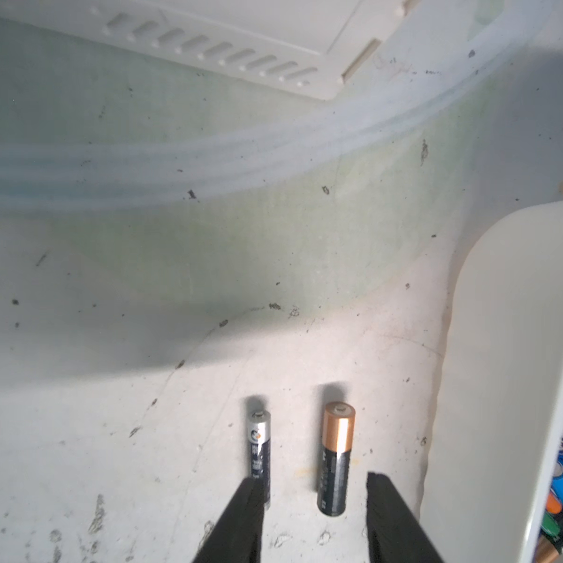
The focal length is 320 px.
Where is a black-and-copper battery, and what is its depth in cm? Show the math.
Location: (338, 419)
Opposite edges: (329, 515), (340, 402)
Size in the image = √((340 - 329)² + (515 - 402)²) = 114 px
Actual size ≈ 5.1 cm
Depth = focal length × actual size / size in the image = 320 × 5.1 / 114 = 14.3 cm
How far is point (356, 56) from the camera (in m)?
0.086
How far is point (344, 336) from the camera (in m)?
0.142
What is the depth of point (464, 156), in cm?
14.0
